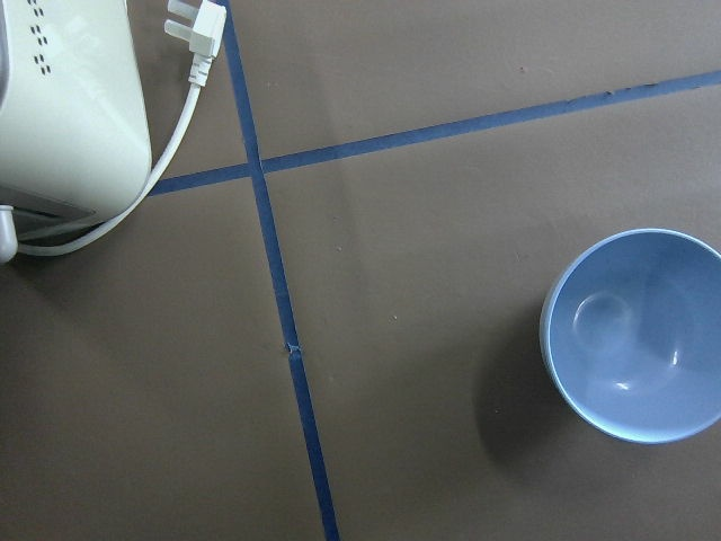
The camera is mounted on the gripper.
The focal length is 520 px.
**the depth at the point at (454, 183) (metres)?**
0.353 m.

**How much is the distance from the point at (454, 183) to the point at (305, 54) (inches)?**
5.3 in.

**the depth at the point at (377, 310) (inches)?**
13.7 in.

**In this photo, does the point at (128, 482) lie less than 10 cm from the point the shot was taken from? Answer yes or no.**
No.

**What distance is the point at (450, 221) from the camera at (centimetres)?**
35.2 cm.

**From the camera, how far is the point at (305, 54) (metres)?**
0.356 m.

